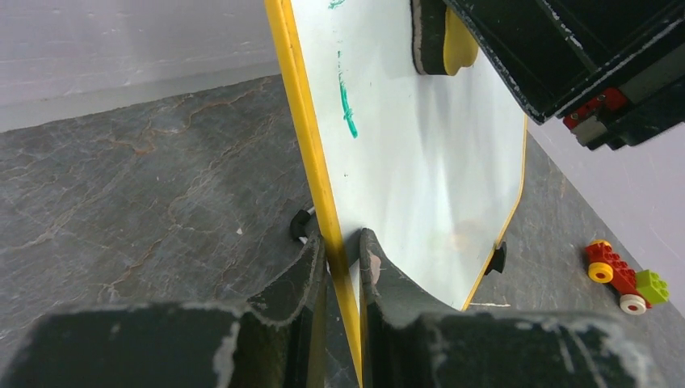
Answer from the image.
the point at (65, 185) depth:
21.0 cm.
camera depth of the point at (203, 190):
25.4 cm.
the point at (496, 301) depth from viewpoint:
35.6 cm.
nearest pick (the point at (573, 58), the point at (141, 89)):
The point at (573, 58).
